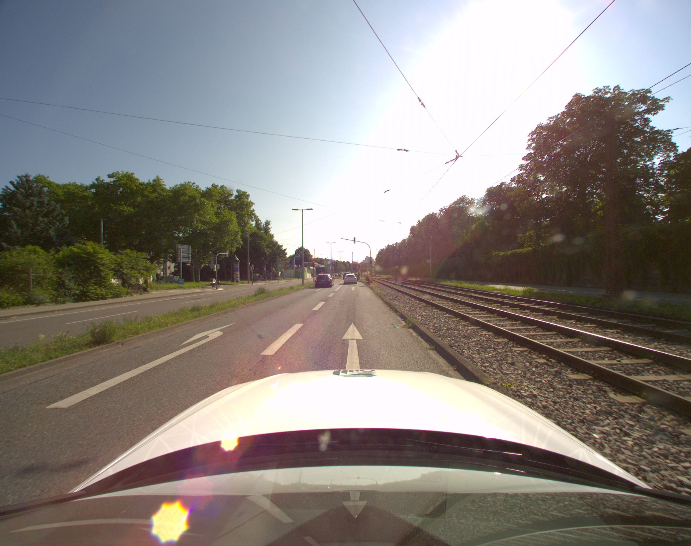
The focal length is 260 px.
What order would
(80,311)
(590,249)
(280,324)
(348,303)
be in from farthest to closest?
(590,249) → (80,311) → (348,303) → (280,324)

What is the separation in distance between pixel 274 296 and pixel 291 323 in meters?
9.23

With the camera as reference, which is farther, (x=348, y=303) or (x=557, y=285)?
(x=557, y=285)

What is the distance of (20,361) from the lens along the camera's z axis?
4.50m

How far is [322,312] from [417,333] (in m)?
4.95

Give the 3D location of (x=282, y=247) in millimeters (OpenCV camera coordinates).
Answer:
(-20589, -7300, 78815)

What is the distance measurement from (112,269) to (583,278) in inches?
1263

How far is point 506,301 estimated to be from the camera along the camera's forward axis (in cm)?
1280

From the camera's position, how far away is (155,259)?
56131 mm

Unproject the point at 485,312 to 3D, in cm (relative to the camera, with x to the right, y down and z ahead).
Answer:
(505, 151, 970)

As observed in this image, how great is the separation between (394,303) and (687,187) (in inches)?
619

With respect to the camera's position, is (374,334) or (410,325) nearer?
(374,334)

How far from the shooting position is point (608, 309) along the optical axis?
9.09 m

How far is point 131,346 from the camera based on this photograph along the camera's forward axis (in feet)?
18.9

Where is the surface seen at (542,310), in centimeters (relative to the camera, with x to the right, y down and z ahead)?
(665, 132, 893)

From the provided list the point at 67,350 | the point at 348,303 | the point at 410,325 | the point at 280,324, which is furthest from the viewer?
the point at 348,303

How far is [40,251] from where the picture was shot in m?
28.2

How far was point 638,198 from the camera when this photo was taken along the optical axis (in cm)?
1841

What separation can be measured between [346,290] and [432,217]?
27346 mm

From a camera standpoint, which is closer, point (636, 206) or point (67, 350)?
point (67, 350)

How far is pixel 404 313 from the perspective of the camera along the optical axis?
30.7ft

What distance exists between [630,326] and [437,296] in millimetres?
9066

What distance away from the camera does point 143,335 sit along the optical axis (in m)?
6.51
